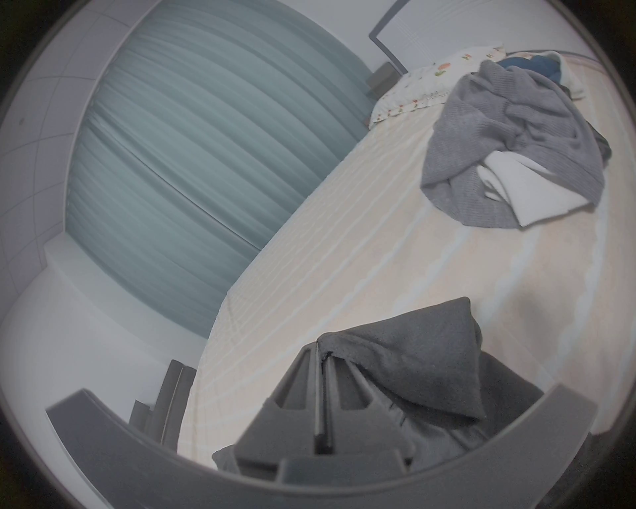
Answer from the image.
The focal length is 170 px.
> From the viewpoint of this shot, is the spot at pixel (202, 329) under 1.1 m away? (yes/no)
no
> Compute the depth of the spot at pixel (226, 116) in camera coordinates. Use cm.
It's roughly 92.1 cm from the lens.
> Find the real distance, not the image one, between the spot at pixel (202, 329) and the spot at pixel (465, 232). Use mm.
About 2597 mm.
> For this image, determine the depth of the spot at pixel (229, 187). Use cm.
I'd estimate 117.6 cm.
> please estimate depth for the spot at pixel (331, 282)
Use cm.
About 31.8 cm from the camera.
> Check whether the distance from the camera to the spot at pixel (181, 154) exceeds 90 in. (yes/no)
no
